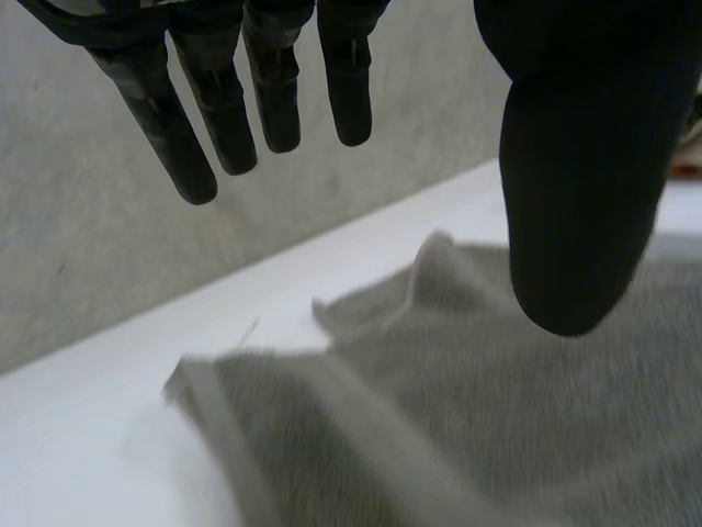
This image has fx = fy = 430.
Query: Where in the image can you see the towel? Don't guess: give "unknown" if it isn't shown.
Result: column 461, row 384
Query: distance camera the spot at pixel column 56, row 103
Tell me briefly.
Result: The depth is 0.531m.
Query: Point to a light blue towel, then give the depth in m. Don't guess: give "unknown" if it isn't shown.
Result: unknown
